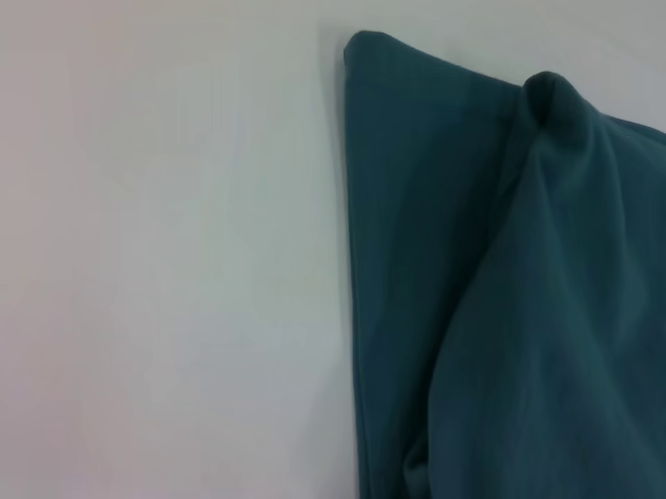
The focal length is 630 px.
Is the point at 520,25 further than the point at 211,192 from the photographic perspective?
Yes

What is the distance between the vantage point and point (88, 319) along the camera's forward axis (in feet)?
0.60

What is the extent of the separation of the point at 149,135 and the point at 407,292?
0.11 meters

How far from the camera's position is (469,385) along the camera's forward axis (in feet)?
0.71

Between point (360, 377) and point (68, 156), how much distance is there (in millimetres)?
119

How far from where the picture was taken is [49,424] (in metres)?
0.17

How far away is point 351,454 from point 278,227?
3.16 inches

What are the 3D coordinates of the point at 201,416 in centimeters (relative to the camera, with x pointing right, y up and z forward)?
(-3.7, -4.8, 18.8)

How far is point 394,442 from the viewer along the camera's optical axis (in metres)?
0.21

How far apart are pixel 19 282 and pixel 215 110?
0.09m

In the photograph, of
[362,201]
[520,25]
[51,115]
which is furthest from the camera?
[520,25]

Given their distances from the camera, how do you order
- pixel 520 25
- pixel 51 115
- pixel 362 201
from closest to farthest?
pixel 51 115 → pixel 362 201 → pixel 520 25

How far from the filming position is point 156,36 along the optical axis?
0.23 metres

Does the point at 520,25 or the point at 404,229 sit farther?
the point at 520,25

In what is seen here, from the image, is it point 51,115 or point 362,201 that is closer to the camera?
point 51,115

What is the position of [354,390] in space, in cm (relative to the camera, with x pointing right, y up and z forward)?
(1.0, -4.7, 21.6)

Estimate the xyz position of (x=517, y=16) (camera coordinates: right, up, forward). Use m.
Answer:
(0.098, 0.122, 0.328)

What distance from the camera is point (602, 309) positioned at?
0.26 m

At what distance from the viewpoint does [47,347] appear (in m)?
0.18

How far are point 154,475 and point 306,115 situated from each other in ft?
0.46

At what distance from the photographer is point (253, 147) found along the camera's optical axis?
0.23 m

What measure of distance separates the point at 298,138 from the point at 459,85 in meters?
0.09

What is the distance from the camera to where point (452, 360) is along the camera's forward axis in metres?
0.22
